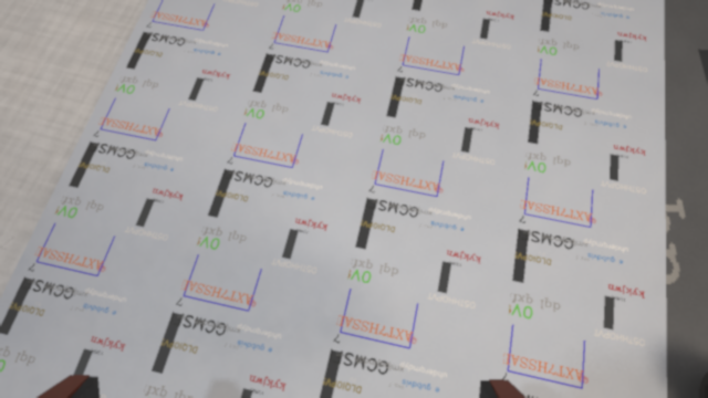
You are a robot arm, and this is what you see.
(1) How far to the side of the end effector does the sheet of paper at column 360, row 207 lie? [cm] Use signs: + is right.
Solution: +1.8
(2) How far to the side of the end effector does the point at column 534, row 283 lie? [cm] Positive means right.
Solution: +7.4
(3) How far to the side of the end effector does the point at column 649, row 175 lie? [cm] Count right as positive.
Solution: +12.0
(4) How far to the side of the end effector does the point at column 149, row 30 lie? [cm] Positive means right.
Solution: -6.6
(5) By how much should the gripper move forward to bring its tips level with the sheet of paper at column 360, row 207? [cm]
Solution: 6.6
